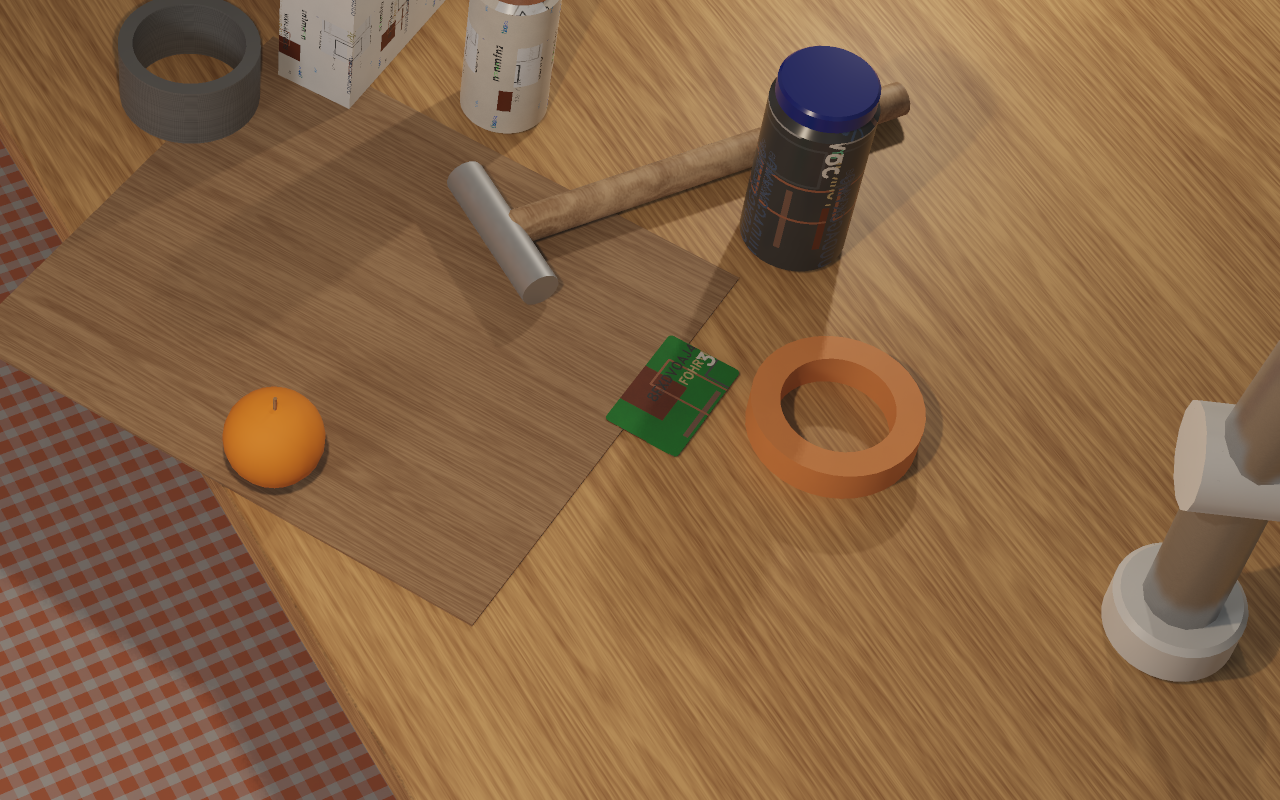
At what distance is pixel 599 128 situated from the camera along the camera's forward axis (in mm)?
1886

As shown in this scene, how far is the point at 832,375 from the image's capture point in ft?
5.793

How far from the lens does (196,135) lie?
5.979 ft

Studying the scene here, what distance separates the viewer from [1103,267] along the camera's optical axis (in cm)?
186.4

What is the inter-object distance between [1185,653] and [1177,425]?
207 mm

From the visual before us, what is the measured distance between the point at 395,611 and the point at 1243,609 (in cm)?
51.9

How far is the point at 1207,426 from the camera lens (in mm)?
1518

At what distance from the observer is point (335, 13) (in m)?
1.802

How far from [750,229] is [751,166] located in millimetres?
71

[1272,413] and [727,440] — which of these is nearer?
[1272,413]

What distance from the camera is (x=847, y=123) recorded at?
171.2 centimetres

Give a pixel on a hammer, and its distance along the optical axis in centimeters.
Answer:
[601,199], 181.2 centimeters

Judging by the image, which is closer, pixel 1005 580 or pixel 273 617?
pixel 1005 580

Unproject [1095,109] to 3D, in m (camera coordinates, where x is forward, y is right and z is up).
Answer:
(1.959, 0.332, 0.211)

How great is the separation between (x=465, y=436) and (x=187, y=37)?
1.241 ft

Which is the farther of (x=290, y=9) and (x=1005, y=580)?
(x=290, y=9)

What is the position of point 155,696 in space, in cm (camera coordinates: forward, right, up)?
(229.1, -41.3, -25.2)

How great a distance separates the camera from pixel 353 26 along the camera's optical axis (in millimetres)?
1802
